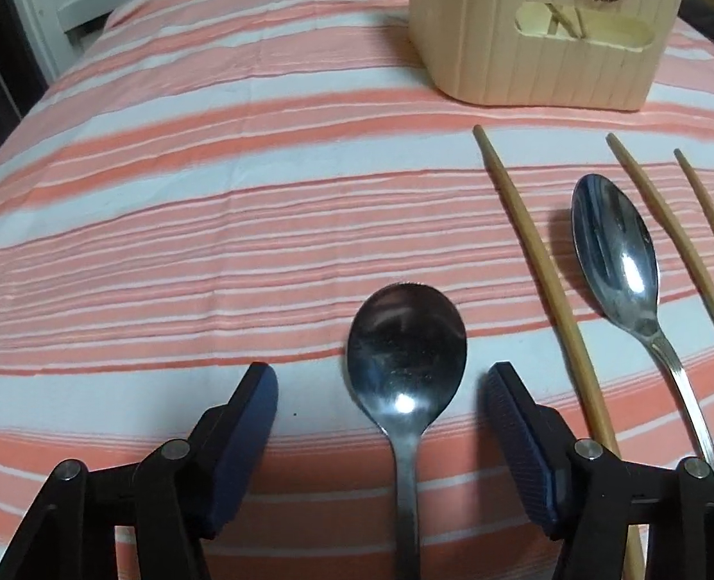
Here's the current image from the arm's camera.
**Question:** what is distance of the point at <687, 425> to the camera
[metres] Round it. Digits only.
**Answer:** 0.10

**Question:** What's the z-distance of the point at <562, 511> from the camera, in metres? Round it. Digits only.
**Answer:** 0.06

**Question:** 0.5 meters: is the point at <151, 43> farther than that from the camera? Yes or no?
**Answer:** No

**Question:** What's the depth to the point at <149, 362>, in metres? Round it. Digits only.
**Answer:** 0.13

**Question:** Find the distance between the point at <280, 155> and the camera. [metres] Round it. Digits only.
**Answer:** 0.18

